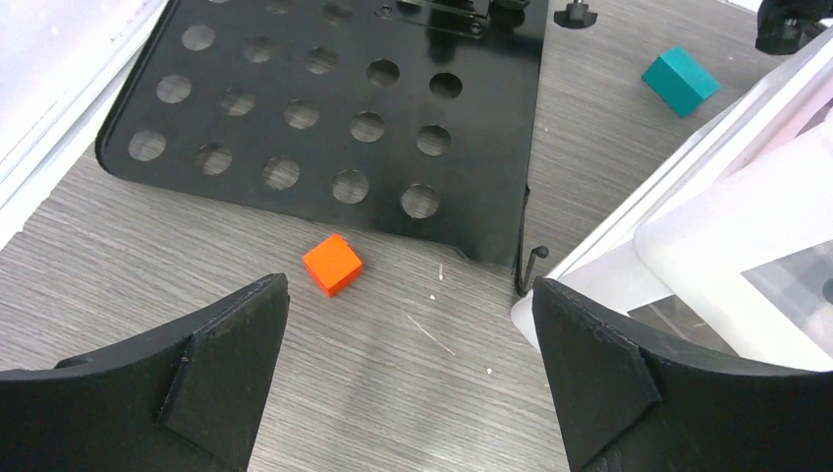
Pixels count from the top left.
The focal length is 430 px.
Prompt: Suppose the picture is mirrored top-to-bottom. Is the orange cube at pixel (x=331, y=261) then to the right or left of the teal cube at pixel (x=675, y=76)?
Response: Left

Prompt: Which way should the gripper move sideways to back away from the orange cube at pixel (x=331, y=261), right or left, from the camera's view?
Response: Right

